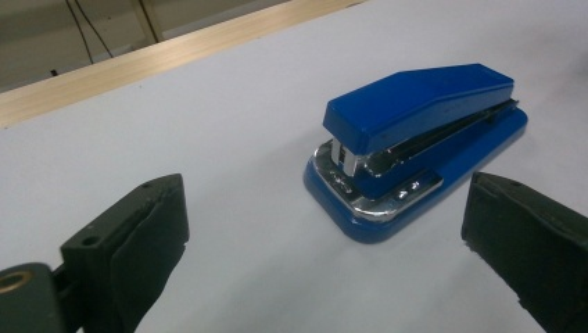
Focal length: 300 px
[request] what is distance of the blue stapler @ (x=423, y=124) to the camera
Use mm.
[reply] 125 millimeters
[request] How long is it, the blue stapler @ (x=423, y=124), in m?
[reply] 0.114 meters
